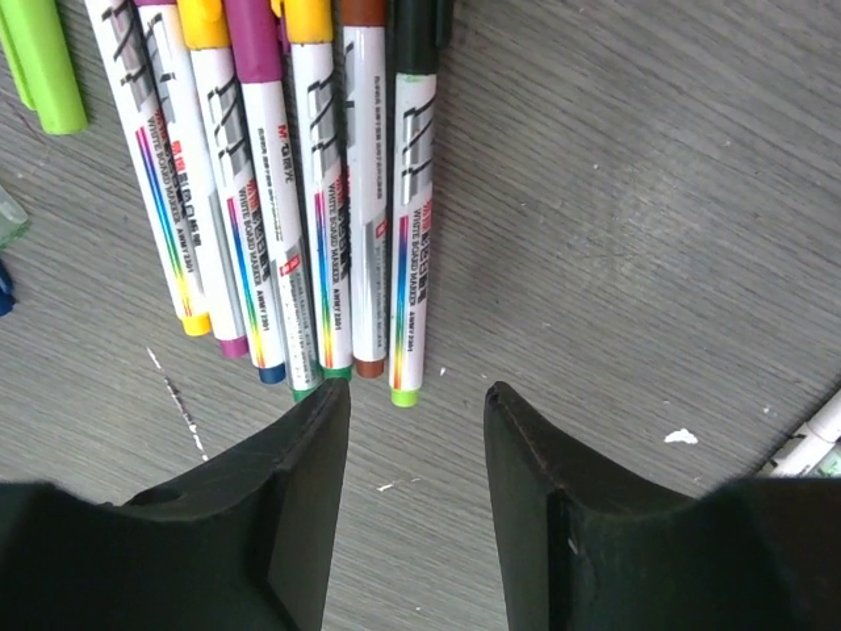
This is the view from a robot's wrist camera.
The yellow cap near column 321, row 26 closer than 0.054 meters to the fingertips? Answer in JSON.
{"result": false}
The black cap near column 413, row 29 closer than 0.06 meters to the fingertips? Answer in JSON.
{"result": false}
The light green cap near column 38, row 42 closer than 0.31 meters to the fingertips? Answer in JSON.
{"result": true}
